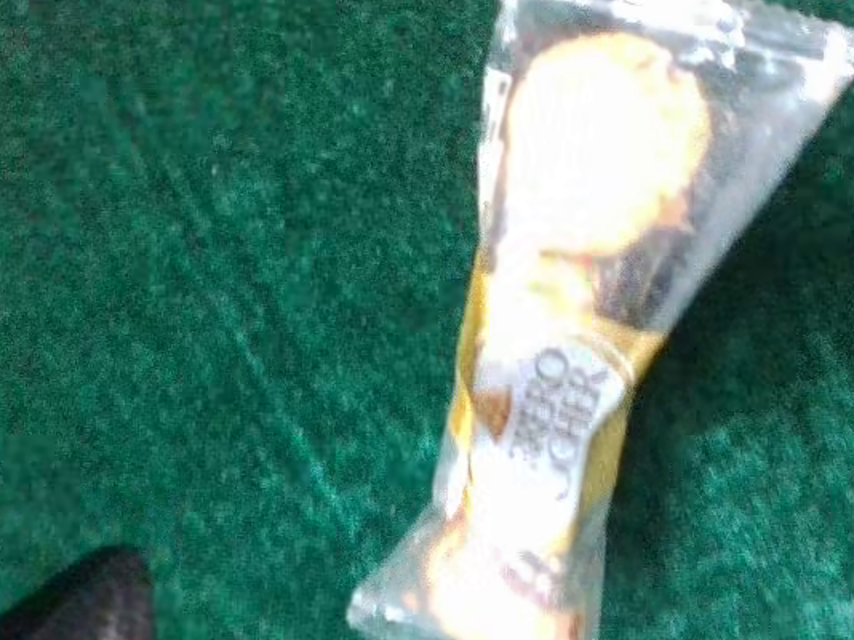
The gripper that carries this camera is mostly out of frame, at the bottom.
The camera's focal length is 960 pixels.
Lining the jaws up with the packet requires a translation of 2.1 cm right and 5.4 cm up.
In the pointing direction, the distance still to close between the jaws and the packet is 5.6 cm.
